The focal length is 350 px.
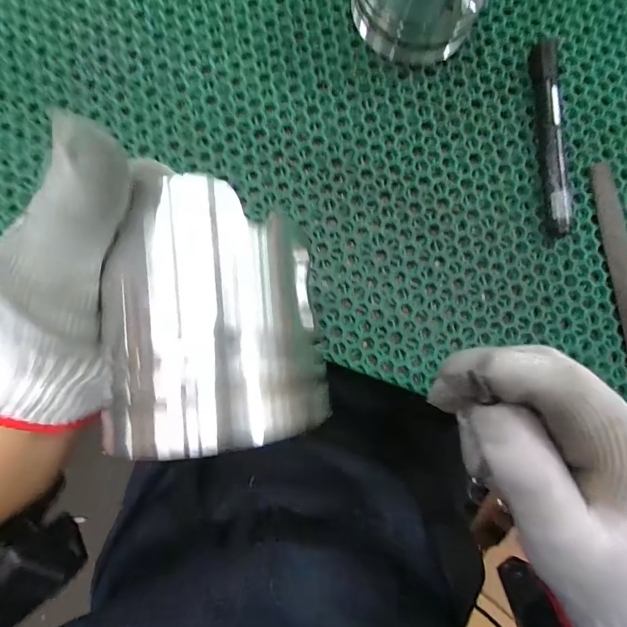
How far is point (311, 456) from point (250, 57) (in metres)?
0.334

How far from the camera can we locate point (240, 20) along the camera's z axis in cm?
26.1

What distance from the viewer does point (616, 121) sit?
0.270 meters

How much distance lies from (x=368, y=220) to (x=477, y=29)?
173 mm

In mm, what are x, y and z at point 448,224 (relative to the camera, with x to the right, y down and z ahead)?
(99, -65, 258)

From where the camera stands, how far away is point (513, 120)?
26.6 centimetres

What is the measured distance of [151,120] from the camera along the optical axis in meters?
0.252

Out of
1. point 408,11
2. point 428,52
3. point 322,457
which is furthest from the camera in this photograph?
point 322,457

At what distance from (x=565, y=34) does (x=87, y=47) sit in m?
0.362

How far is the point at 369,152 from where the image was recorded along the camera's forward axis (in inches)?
10.18

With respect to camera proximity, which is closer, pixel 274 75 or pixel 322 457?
pixel 274 75

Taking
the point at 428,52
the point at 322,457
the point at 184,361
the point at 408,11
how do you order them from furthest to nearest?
the point at 322,457
the point at 428,52
the point at 408,11
the point at 184,361

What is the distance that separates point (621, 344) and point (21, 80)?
471 millimetres

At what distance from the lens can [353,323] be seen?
0.249 metres

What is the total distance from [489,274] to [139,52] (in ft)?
0.989

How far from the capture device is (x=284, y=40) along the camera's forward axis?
0.856 ft

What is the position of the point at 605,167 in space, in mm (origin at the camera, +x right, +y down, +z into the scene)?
(222, -111, 266)

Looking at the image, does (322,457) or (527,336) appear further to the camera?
(322,457)

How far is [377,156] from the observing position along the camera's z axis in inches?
10.17

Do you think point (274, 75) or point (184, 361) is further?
point (274, 75)

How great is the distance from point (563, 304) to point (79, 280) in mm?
298

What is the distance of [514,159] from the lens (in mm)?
263

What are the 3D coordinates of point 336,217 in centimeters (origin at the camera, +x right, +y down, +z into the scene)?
(1.7, -7.0, 25.4)
